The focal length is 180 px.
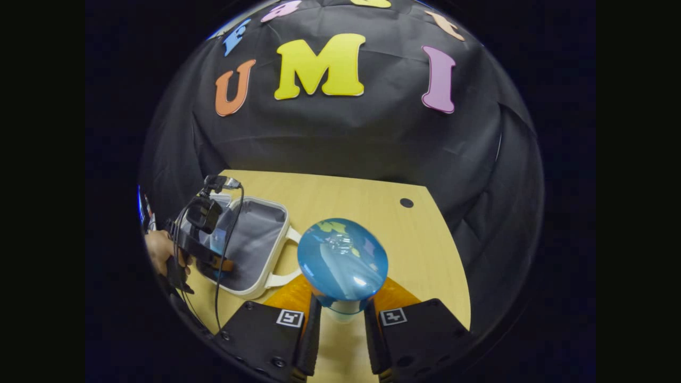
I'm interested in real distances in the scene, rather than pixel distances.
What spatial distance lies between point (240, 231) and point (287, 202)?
0.647ft

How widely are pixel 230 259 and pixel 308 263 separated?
1.282 feet

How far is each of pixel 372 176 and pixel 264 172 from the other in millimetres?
484

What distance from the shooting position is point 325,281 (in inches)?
2.82

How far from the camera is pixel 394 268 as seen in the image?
15.34 inches

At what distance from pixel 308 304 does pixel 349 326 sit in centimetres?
26.8

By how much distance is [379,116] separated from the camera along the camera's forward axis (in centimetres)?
53.8

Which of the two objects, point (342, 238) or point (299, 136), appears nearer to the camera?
point (342, 238)

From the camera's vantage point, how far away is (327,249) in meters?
0.080

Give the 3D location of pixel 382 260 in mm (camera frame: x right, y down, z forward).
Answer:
(22, 30, 79)

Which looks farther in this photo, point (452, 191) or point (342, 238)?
point (452, 191)

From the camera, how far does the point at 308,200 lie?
0.584 meters

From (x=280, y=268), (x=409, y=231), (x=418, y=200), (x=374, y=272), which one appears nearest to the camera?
(x=374, y=272)

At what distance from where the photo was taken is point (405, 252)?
431 millimetres

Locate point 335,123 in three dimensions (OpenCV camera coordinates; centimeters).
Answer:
(-1.0, -35.3, 57.7)

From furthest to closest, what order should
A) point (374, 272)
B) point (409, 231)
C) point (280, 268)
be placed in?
point (409, 231) > point (280, 268) > point (374, 272)

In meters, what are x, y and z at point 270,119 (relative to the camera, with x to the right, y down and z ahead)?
(-0.273, -0.400, 0.584)

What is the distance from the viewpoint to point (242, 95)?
0.517 metres

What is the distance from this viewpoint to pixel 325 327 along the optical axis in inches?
10.27

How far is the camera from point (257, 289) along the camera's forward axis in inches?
10.77

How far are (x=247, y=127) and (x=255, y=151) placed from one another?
5.29 inches

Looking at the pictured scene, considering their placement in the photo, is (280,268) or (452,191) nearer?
(280,268)

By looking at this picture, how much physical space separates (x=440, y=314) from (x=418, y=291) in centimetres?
34.9
